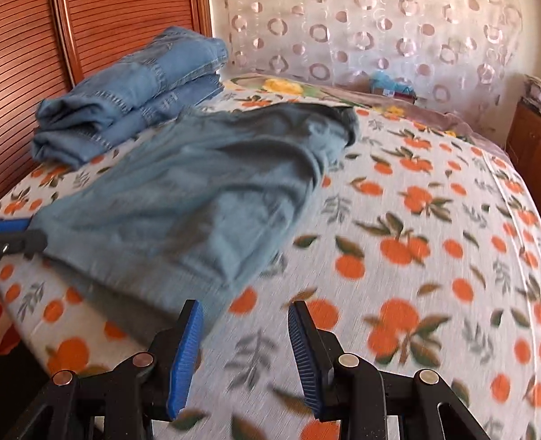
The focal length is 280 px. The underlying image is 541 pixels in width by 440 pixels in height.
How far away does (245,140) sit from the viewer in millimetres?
261

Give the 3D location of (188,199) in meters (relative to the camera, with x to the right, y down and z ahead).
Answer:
(-0.063, -0.017, 0.207)

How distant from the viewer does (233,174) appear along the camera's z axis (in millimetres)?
230

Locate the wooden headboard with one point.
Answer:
[2, 46]

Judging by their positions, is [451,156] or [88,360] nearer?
[88,360]

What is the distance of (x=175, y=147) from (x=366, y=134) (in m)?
0.237

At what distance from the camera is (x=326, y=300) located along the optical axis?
164 millimetres

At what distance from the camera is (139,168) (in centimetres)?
24.9

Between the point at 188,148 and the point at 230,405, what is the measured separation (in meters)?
0.237

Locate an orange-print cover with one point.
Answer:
(426, 270)

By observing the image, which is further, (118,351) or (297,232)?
(297,232)

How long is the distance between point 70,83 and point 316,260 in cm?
94.9

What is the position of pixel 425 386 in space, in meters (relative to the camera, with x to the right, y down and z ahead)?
(0.048, 0.048, 0.062)

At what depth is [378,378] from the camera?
66 millimetres

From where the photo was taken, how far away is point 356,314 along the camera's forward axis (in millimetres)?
156

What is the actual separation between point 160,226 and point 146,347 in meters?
0.089

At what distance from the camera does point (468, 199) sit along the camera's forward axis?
0.798 feet

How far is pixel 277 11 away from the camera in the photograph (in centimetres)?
166.2
